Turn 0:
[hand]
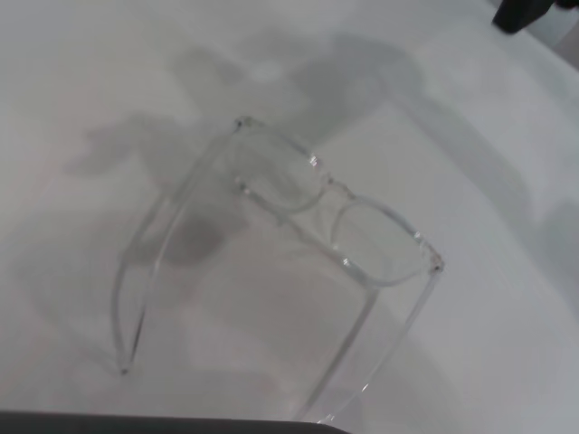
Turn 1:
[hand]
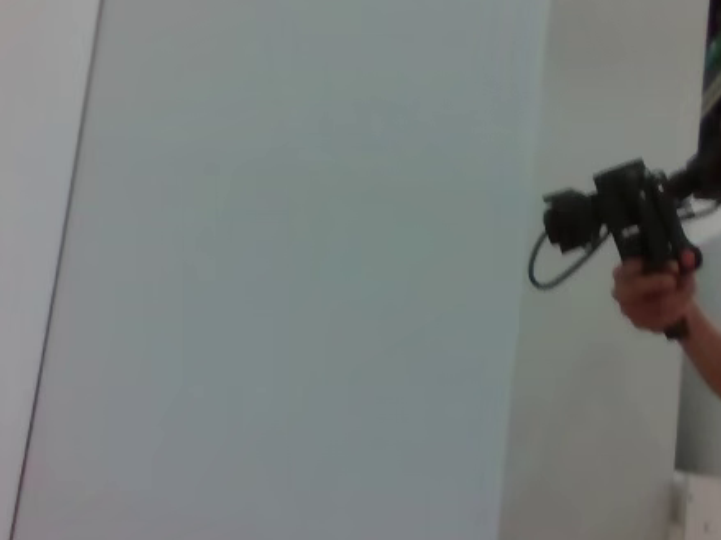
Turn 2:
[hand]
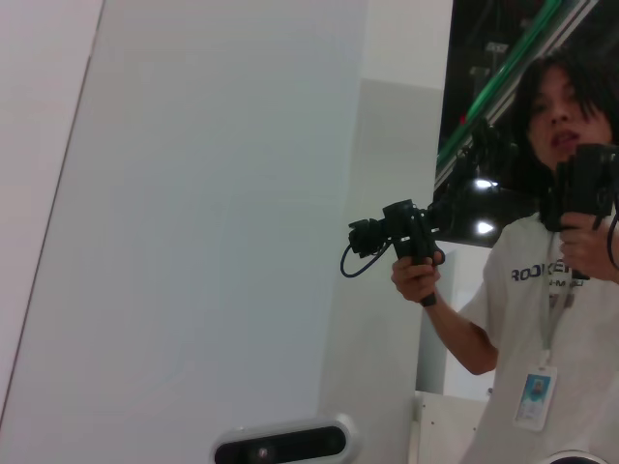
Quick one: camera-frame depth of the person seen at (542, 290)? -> 963 millimetres
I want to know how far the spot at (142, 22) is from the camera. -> 853 millimetres
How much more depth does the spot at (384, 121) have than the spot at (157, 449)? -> 1112 millimetres
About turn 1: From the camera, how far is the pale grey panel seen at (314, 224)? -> 847 millimetres
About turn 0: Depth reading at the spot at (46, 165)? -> 305 millimetres
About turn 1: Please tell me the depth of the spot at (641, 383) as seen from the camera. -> 1762 millimetres
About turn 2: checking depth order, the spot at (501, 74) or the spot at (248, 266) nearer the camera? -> The spot at (248, 266)
